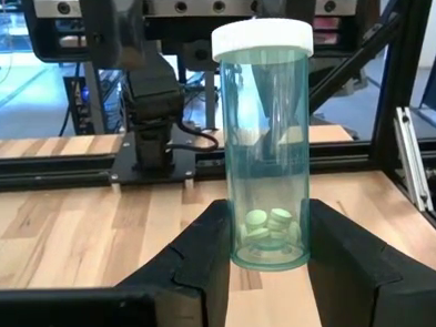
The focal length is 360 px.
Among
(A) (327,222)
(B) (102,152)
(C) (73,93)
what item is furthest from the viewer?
(C) (73,93)

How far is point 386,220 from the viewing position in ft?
1.508

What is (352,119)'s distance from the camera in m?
2.515

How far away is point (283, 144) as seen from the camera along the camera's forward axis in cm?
9.3

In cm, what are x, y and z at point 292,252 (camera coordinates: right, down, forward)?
(2.0, 2.4, 9.6)

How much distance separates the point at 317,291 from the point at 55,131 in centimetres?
274.1

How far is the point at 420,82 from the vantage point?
3.302 metres

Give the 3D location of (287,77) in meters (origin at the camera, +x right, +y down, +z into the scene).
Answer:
(0.018, -0.022, 0.089)

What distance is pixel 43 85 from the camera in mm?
3536

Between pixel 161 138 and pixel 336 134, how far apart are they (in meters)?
0.344

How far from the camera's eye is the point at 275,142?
9.3cm

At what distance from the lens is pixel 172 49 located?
20.9 centimetres

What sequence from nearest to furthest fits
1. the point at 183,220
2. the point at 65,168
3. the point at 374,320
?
1. the point at 374,320
2. the point at 183,220
3. the point at 65,168

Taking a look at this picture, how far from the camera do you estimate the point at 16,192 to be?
54.0 centimetres

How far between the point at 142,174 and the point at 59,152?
20.1cm

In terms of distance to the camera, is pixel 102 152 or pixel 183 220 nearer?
pixel 183 220

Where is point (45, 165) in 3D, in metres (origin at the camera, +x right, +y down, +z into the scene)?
(-0.271, 0.003, 0.573)

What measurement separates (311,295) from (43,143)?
1.795ft

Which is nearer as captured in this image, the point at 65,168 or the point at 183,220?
the point at 183,220

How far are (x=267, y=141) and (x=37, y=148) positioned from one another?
65.5cm

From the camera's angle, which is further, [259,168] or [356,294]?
[259,168]

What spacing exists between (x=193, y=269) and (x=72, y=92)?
98.17 inches

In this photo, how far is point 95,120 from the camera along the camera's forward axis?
1813mm
